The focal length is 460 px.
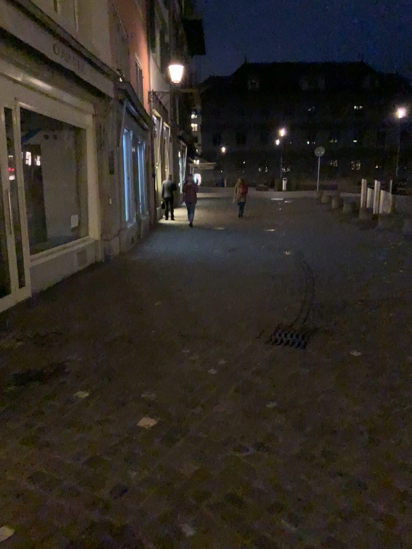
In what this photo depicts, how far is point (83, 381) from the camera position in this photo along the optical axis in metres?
3.23

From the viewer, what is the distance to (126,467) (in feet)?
7.29

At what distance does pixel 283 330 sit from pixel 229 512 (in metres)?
2.73

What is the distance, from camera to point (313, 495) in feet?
6.62

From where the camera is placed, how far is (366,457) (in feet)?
7.62

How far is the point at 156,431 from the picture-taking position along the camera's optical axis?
2.57m

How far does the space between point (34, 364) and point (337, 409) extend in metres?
2.27

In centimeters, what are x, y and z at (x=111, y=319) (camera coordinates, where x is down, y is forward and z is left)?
(53, 475, 97)

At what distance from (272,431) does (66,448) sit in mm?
1126

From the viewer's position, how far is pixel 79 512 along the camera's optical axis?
190 cm

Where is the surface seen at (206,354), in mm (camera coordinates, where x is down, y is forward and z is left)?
(720, 3842, -7)

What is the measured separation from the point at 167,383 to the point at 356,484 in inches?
58.5

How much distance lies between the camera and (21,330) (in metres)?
4.36

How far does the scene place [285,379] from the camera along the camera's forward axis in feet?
10.9

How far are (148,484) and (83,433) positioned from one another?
2.02ft

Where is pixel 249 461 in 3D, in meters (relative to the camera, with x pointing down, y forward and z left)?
(0.96, 2.28, -0.22)

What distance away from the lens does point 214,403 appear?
2930 millimetres
